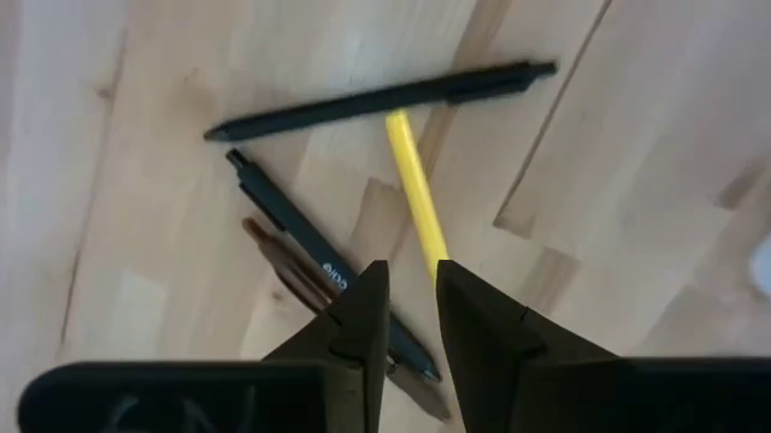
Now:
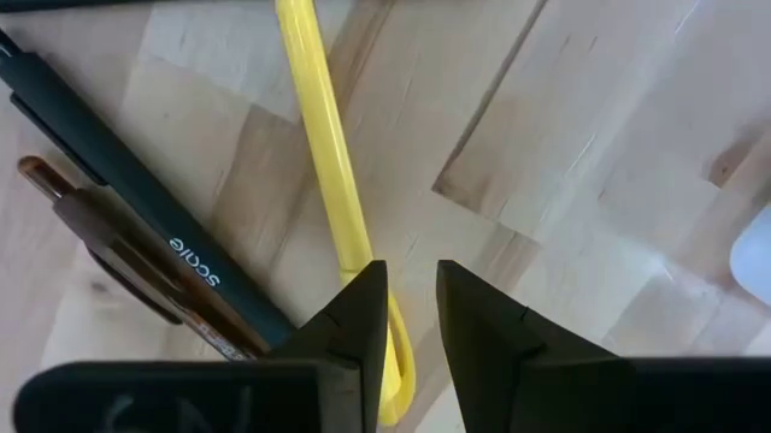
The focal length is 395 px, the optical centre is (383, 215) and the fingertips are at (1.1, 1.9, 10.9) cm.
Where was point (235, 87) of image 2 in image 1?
[359, 168]
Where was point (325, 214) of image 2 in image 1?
[420, 244]
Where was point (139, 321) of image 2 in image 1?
[300, 319]
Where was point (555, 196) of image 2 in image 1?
[589, 225]
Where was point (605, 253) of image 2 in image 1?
[634, 267]
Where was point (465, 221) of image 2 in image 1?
[519, 246]
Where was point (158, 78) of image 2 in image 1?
[315, 167]
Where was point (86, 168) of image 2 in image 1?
[275, 222]
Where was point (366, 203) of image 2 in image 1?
[448, 237]
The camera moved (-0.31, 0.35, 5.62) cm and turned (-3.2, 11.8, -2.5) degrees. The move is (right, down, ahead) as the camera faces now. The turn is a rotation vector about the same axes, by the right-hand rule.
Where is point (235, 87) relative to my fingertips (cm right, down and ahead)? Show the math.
In image 1: (359, 168)
Lens distortion: small
Without the rotation = (359, 168) rotated by (3.2, -11.8, 2.5) degrees = (277, 140)
Parallax in y = 140 - 87 = 53 px
Pixels from centre = 140 - 215 = -75 px
Depth = (focal length * move down - pixels from centre * move ahead) / parallax = (395 * 0.35 - (-75) * 5.62) / 53 = (138.25 - (-421.5)) / 53 = 559.75 / 53 = 10.6 cm
Right of the camera = (x - centre x) * depth / focal length = (235 - 383) * 10.6 / 395 = -4.0 cm
Down from the camera = (y - centre y) * depth / focal length = (87 - 215) * 10.6 / 395 = -3.4 cm
Offset = (right, down, depth) - fingertips = (-4.0, -3.4, 10.6) - (1.1, 1.9, 10.9) = (-5.1, -5.3, -0.3) cm
Would closing now pinch that exact spot? no
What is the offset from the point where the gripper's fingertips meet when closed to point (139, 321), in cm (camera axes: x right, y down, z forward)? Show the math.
In image 1: (300, 319)
Lens distortion: small
Without the rotation = (300, 319) rotated by (3.2, -11.8, 2.5) degrees = (207, 296)
Parallax in x = 207 - 139 = 68 px
Pixels from centre = 207 - 383 = -176 px
Depth = (focal length * move right - pixels from centre * move ahead) / parallax = (395 * (-0.31) - (-176) * 5.62) / 68 = (-122.45 - (-989.12)) / 68 = 866.67 / 68 = 12.7 cm
Right of the camera = (x - centre x) * depth / focal length = (139 - 383) * 12.7 / 395 = -7.8 cm
Down from the camera = (y - centre y) * depth / focal length = (321 - 215) * 12.7 / 395 = 3.4 cm
Offset = (right, down, depth) - fingertips = (-7.8, 3.4, 12.7) - (1.1, 1.9, 10.9) = (-8.9, 1.5, 1.8) cm
Would closing now pinch that exact spot? no
